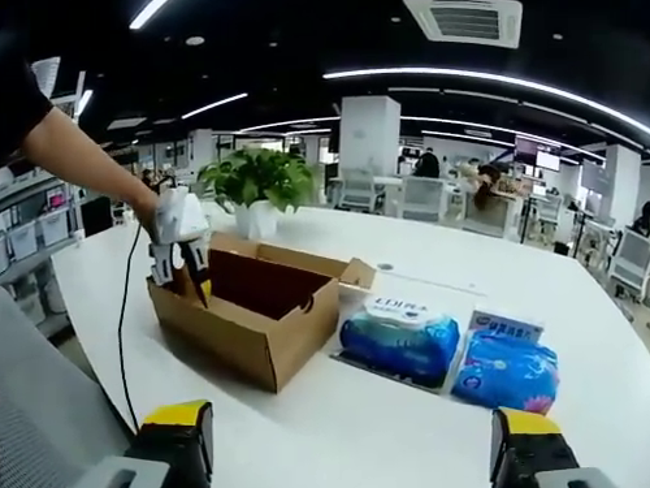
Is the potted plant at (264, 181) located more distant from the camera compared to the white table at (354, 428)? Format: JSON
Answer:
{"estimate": true}
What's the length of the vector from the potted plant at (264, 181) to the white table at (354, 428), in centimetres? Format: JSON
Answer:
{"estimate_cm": 71.6}
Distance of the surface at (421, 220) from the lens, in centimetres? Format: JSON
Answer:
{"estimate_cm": 277.1}
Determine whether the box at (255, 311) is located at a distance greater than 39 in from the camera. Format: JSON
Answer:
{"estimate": false}
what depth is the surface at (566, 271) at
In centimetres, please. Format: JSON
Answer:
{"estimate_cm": 65.6}
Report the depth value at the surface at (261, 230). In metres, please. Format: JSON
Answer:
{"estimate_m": 0.885}
